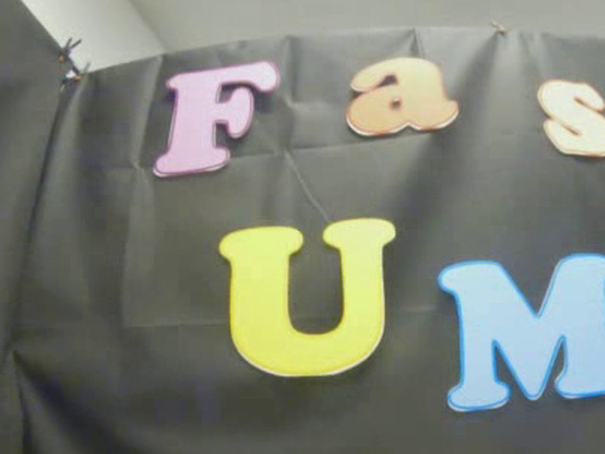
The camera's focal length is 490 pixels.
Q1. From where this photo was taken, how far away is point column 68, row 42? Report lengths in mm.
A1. Around 1454 mm.

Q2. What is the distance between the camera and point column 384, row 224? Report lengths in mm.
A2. About 968 mm from the camera.

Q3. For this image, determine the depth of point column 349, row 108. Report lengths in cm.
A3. Maybe 114.0 cm.

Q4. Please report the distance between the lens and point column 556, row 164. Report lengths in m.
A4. Looks like 0.983 m.

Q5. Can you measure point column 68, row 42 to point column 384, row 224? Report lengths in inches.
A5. My estimate is 53.5 in.

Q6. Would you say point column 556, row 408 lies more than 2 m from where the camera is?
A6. No.

